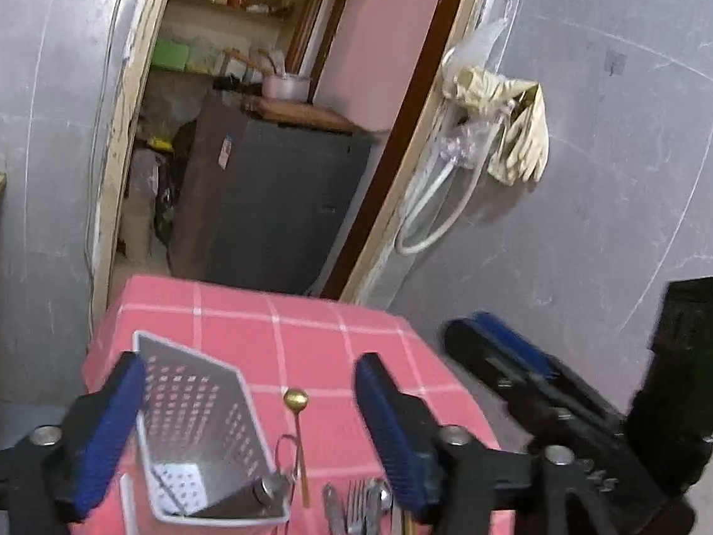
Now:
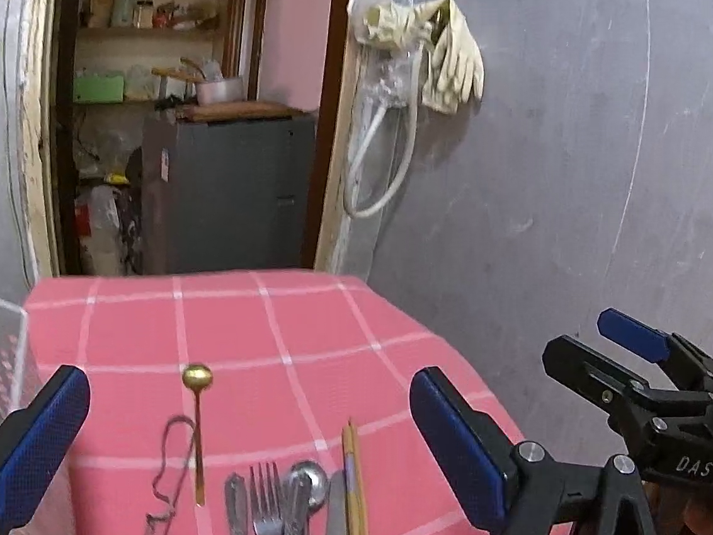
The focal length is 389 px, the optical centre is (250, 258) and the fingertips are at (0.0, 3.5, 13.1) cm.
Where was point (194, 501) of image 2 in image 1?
[302, 504]
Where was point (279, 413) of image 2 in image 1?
[356, 437]
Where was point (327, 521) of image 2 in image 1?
[392, 523]
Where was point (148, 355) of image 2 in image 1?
[248, 373]
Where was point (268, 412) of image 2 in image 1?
[348, 436]
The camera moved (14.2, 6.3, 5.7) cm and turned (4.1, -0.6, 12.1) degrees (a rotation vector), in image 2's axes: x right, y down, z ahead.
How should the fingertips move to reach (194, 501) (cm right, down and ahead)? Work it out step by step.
In image 1: (302, 504)
Lens distortion: too large to triangulate
Estimated depth: about 23.5 cm
Right of the camera: about -4.0 cm
Down from the camera: about 17.2 cm
Offset = (right, down, depth) - fingertips = (-4.0, 17.2, 23.5) - (0.0, 3.5, 13.1) = (-4.0, 13.7, 10.4) cm
Between the fingers? no
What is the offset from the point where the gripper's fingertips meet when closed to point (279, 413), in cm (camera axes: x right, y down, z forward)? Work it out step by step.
In image 1: (356, 437)
Lens distortion: too large to triangulate
Estimated depth: about 32.2 cm
Right of the camera: about 2.5 cm
Down from the camera: about 13.6 cm
Offset = (right, down, depth) - fingertips = (2.5, 13.6, 32.2) - (0.0, 3.5, 13.1) = (2.5, 10.1, 19.1) cm
Between the fingers? no
